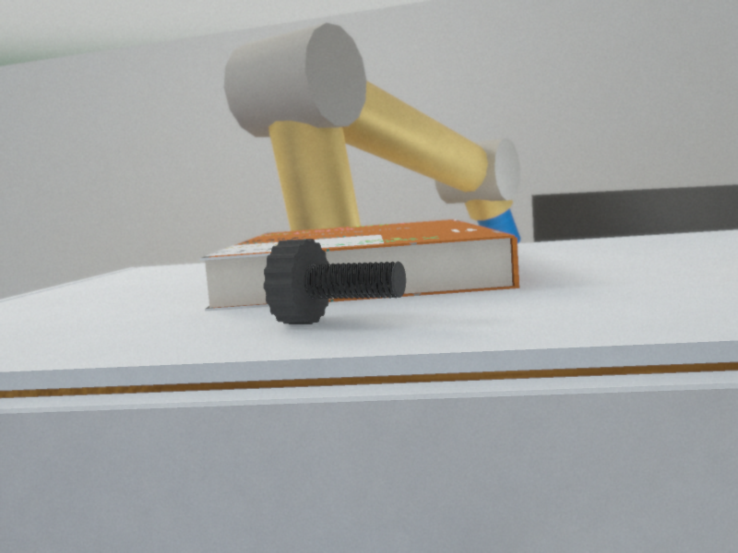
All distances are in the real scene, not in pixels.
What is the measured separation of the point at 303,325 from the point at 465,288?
79 millimetres

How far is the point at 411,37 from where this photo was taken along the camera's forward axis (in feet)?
12.814

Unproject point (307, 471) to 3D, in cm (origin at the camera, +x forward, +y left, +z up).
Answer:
(17.2, 1.5, -4.9)

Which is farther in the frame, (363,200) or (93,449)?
(363,200)

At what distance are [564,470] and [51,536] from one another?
13.5cm

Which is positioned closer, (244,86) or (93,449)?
(93,449)

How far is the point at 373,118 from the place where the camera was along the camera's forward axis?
770mm

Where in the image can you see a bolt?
(315, 281)

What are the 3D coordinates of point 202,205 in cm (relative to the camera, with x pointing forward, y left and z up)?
(441.7, 107.5, 45.6)

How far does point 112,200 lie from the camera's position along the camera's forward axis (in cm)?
459.8

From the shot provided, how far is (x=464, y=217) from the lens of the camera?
396.1 cm

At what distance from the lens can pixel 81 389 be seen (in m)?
0.407

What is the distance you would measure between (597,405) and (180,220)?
14.829ft

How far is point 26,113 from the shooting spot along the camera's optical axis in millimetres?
4694

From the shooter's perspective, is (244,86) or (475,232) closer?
(475,232)

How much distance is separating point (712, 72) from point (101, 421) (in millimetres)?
3955

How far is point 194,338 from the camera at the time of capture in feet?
0.722

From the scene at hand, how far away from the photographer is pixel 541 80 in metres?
3.745
